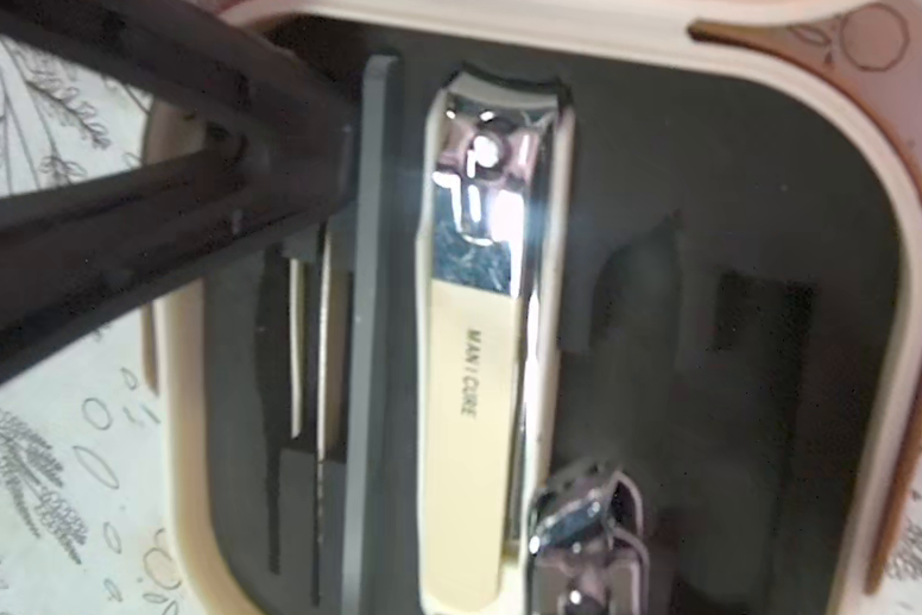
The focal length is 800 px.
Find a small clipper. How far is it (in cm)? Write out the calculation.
Position in the image: (494, 202)
Edge pixels: (420, 359), (556, 368)
Apparent span = sqrt((556 - 420)^2 + (368 - 359)^2) = 136 px
Physical span ≈ 1.9 cm
Distance = focal length * physical span / apparent span = 800 * 1.9 / 136 = 11.2 cm
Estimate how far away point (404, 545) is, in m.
0.128
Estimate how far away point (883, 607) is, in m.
0.126
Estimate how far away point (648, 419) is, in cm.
11.6
